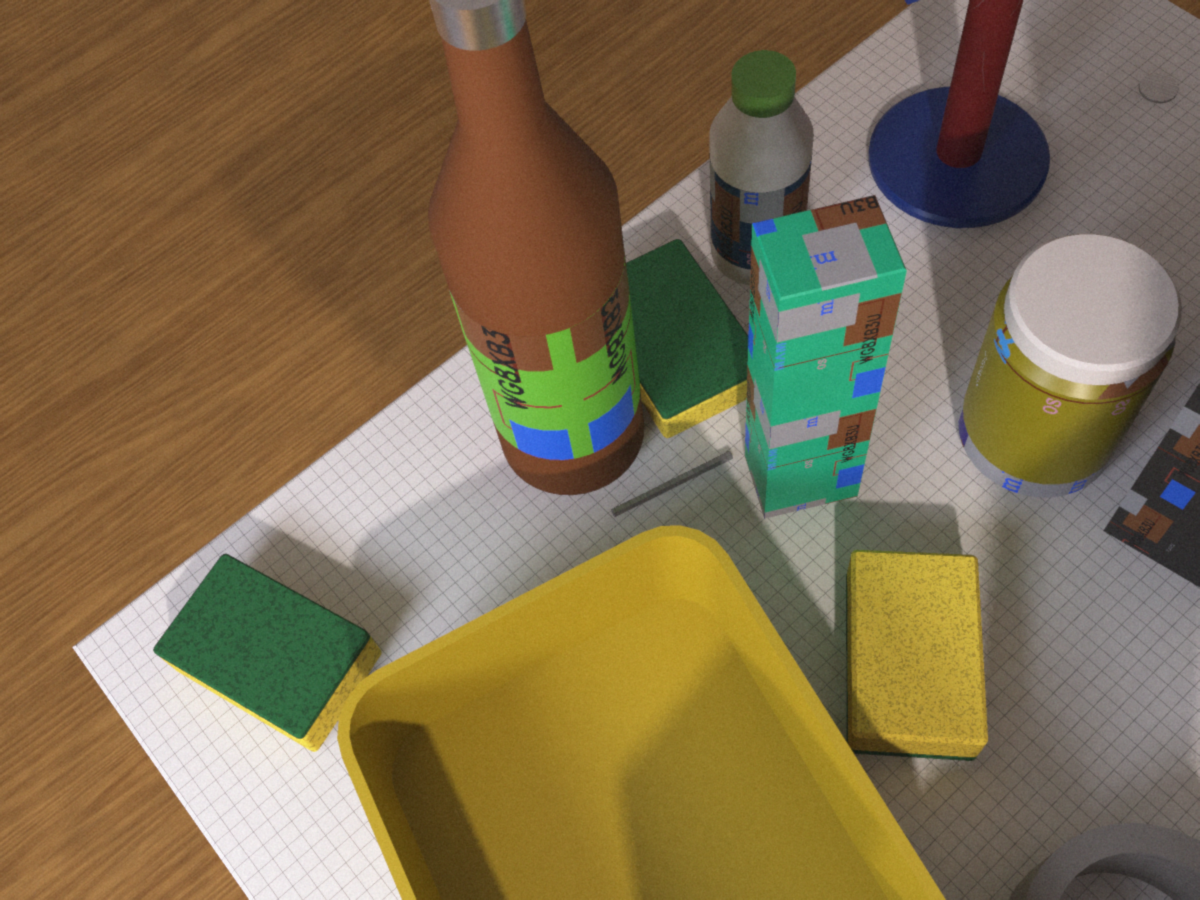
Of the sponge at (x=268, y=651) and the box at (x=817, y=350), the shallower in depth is the box.
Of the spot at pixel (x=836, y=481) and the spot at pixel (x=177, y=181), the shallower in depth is the spot at pixel (x=836, y=481).
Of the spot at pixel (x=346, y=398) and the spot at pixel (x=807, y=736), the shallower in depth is the spot at pixel (x=807, y=736).
